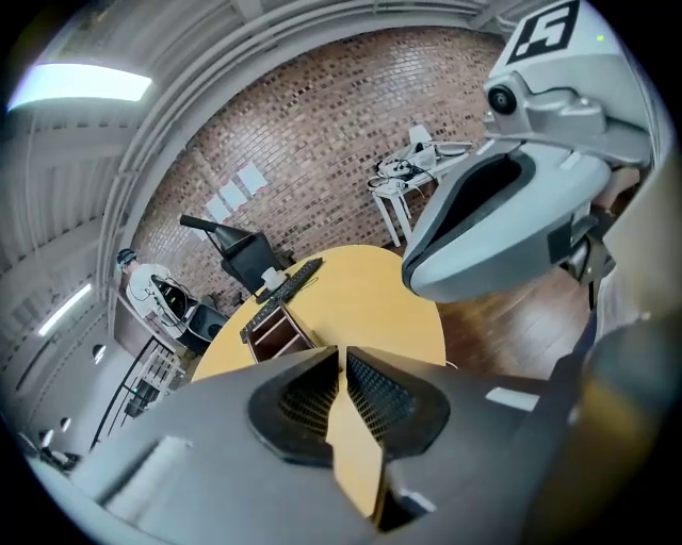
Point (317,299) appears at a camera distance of 0.50 metres.
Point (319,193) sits 1.59 metres from the camera.
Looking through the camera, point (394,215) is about 1.72 metres away.
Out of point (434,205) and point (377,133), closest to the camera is point (434,205).
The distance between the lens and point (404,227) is 1.25 metres.
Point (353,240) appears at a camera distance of 1.88 metres.
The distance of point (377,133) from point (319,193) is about 0.88 metres.
